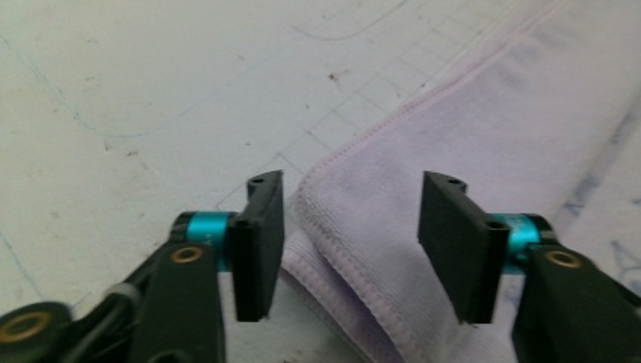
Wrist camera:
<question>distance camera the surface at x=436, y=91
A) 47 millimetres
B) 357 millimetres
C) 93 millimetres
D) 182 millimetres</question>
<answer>D)</answer>
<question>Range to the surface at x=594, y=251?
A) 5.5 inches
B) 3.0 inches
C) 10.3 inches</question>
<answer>A)</answer>
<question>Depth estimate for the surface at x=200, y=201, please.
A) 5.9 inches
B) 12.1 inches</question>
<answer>A)</answer>
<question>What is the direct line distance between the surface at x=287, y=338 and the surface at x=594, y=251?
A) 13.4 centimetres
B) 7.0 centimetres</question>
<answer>A)</answer>
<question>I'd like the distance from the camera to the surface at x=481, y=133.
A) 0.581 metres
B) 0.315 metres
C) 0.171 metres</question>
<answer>C)</answer>
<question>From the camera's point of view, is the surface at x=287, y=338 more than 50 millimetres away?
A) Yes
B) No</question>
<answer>A)</answer>
